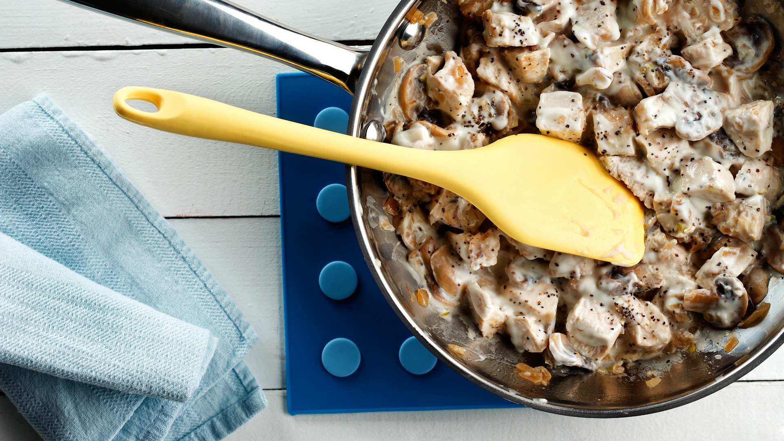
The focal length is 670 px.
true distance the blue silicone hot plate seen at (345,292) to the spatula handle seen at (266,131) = 5.4 in
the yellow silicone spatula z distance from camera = 13.2 in
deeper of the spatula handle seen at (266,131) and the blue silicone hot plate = The blue silicone hot plate
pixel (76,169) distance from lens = 15.4 in
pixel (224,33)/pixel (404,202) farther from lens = Pixel (404,202)
